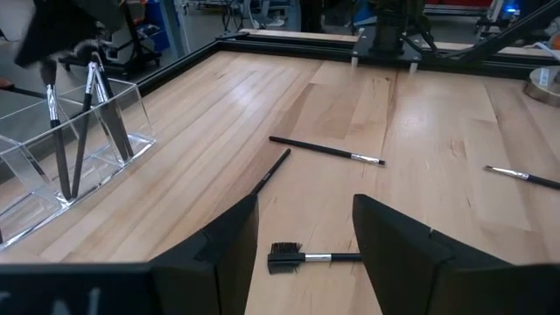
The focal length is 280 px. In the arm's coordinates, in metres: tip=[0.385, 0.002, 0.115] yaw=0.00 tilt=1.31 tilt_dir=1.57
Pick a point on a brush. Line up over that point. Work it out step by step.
Brush: at (311, 257)
Spot straight below the gripper: below the image
Offset right in the image ≈ 0.013 m
Offset up in the image ≈ 0.062 m
Image right, in the arm's axes = (cos(yaw), sin(yaw)) = (cos(0.00), sin(0.00)) = (1.000, 0.000)
Image up, in the arm's axes = (-sin(yaw), cos(yaw)) = (0.000, 1.000)
Move = offset right * image right + offset up * image up = 0.013 * (1.000, 0.000) + 0.062 * (0.000, 1.000) = (0.013, 0.062) m
Target = tip + move = (0.385, 0.002) + (0.013, 0.062) = (0.398, 0.064) m
Length of the move = sqrt(0.013^2 + 0.062^2) = 0.063 m
Lined up before moving (within 0.02 m)? 0.063 >= 0.02, so no
